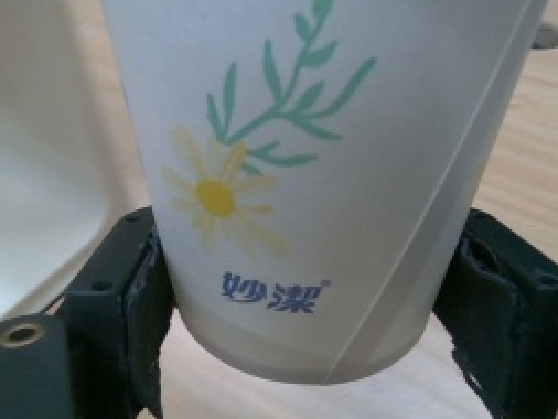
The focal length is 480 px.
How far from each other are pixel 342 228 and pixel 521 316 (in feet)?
0.108

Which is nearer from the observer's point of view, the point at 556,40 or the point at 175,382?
the point at 175,382

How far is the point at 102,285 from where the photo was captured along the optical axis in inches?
2.78

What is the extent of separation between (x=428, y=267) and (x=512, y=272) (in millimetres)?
14

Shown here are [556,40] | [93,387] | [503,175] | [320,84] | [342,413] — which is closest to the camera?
[320,84]

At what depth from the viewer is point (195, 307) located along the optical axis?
8.0 centimetres

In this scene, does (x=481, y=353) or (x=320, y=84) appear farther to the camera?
(x=481, y=353)

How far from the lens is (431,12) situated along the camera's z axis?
45mm

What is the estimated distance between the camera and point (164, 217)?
71 millimetres

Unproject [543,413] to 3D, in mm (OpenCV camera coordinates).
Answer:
(40, 31, 75)

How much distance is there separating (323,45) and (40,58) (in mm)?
134

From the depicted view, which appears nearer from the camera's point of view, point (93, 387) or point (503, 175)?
point (93, 387)

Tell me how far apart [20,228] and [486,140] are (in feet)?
0.590

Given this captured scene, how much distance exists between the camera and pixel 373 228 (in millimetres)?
62

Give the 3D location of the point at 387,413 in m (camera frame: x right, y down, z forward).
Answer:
(0.034, 0.064, 0.152)

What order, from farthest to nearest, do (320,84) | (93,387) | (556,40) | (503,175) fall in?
1. (556,40)
2. (503,175)
3. (93,387)
4. (320,84)

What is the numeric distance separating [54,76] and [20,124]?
0.036 metres

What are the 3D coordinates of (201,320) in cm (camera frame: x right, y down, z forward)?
(-1.3, 1.9, 8.1)

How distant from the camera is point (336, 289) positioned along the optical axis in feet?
0.224

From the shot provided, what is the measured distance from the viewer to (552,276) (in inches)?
2.85

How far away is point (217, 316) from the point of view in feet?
0.251

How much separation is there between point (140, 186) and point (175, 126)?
6.77 inches

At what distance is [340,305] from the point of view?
0.070m
